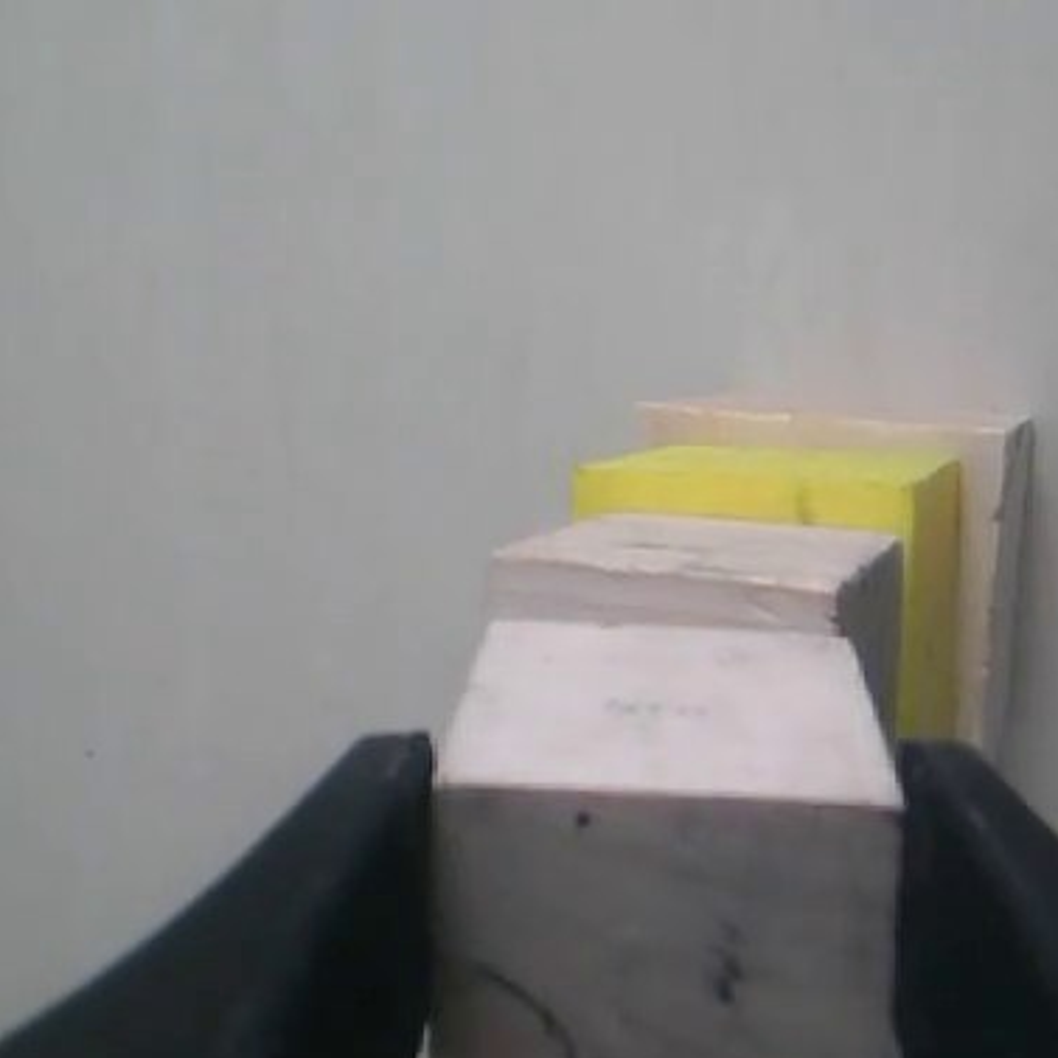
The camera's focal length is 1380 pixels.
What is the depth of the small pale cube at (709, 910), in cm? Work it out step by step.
True span ≈ 3.6 cm
Edge pixels: (436, 903), (893, 916)
Span in the image = √((893 - 436)² + (916 - 903)²) = 457 px
Depth = focal length × true span / span in the image = 1380 × 3.6 / 457 = 10.9 cm
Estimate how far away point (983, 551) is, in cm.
27.5
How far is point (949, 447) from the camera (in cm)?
27.8
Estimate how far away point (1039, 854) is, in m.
0.097
